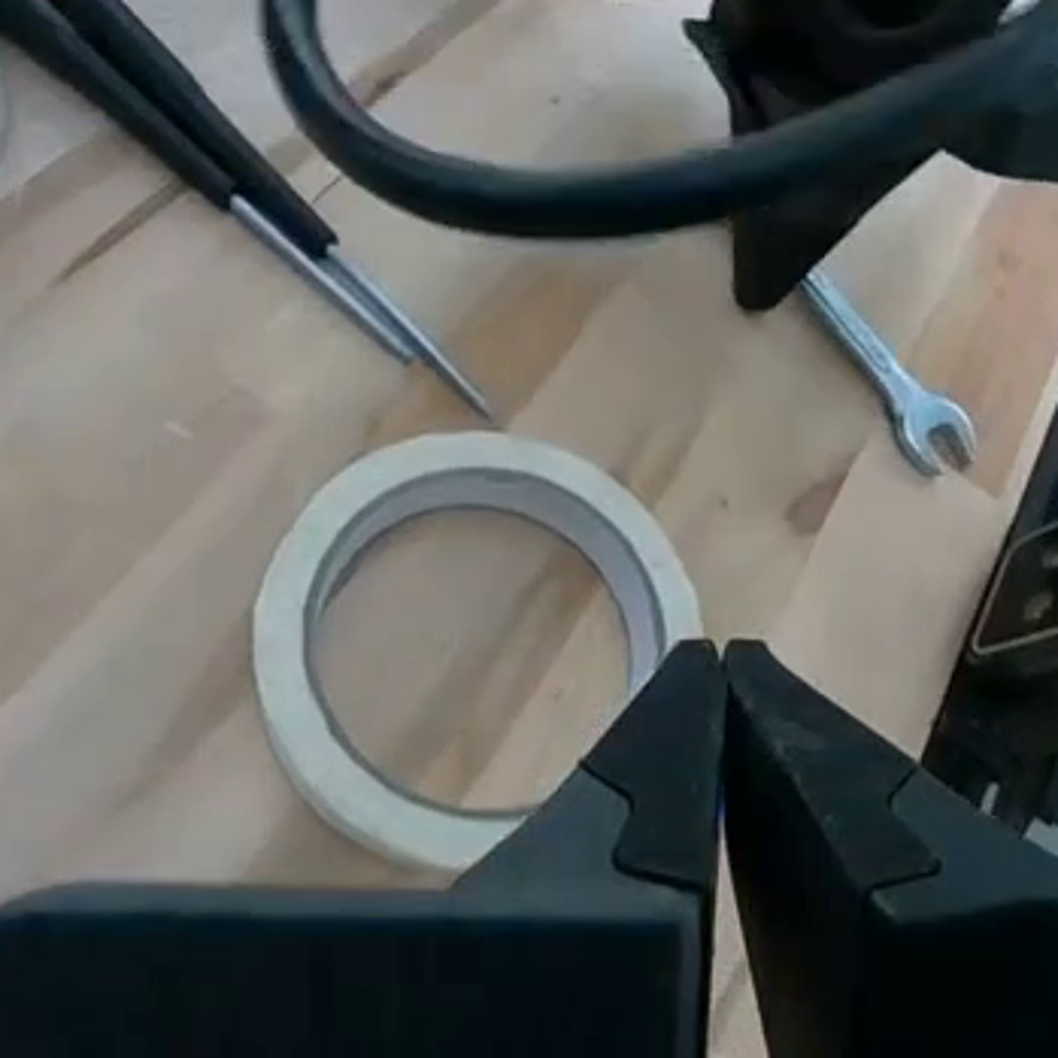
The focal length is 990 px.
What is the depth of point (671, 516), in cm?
26.8
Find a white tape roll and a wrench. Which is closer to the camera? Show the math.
White tape roll: pixel (498, 471), depth ≈ 23.8 cm
Wrench: pixel (929, 419), depth ≈ 30.7 cm
Compare the depths: 23.8 < 30.7
Answer: white tape roll
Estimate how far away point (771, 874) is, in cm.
8.0
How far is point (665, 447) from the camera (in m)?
0.275
